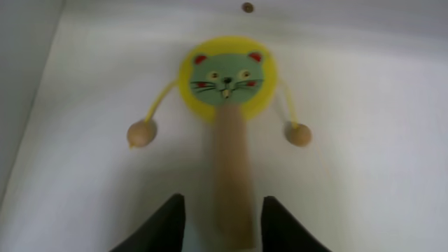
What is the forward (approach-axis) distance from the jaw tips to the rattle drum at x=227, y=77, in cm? Something like 4.7 cm.
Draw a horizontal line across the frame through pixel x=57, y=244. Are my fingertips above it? Yes.
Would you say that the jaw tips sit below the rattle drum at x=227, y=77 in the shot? Yes.
